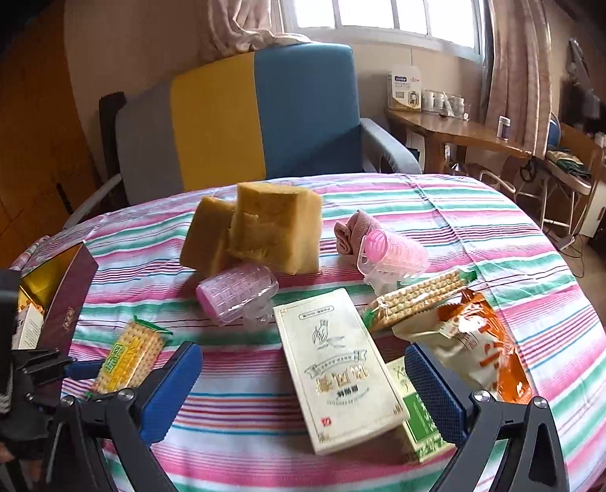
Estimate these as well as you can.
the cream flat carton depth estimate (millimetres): 114
